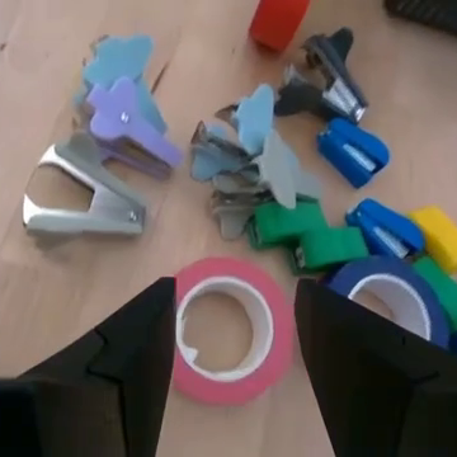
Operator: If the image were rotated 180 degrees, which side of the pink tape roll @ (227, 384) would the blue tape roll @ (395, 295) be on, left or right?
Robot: Left
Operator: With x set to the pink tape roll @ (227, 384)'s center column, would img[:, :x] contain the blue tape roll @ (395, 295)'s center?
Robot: No
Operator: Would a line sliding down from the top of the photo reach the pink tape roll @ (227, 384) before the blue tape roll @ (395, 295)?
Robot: No
